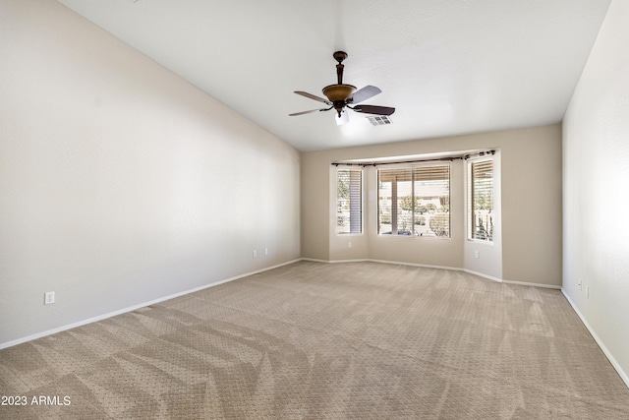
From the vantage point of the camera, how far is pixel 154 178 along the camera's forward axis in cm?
404

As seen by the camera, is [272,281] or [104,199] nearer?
[104,199]

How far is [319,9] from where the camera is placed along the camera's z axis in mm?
2852

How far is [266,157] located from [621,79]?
5132 millimetres

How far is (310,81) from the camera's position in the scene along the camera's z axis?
4078 millimetres

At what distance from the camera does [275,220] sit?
6438mm

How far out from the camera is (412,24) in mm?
2885

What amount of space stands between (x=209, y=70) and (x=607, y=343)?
532 cm

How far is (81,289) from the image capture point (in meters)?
3.28

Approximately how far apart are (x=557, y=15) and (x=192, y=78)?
171 inches

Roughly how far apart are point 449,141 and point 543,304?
3.15 m

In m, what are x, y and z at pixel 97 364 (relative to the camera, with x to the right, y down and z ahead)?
(-1.77, 1.26, 2.44)

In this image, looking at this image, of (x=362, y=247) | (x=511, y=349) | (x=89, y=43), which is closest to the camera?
(x=511, y=349)

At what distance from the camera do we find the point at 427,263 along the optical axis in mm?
6438

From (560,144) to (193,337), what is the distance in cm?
587

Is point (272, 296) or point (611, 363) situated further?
point (272, 296)

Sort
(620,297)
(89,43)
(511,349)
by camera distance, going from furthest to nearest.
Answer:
(89,43)
(511,349)
(620,297)

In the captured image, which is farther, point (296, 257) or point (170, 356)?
point (296, 257)

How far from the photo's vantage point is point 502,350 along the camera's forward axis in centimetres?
269

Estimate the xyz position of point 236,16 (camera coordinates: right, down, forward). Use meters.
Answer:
(-0.81, -2.01, 3.11)

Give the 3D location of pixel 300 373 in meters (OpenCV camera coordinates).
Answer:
(-0.11, 1.26, 2.32)

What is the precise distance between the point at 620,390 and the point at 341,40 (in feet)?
12.4

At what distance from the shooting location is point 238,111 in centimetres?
540
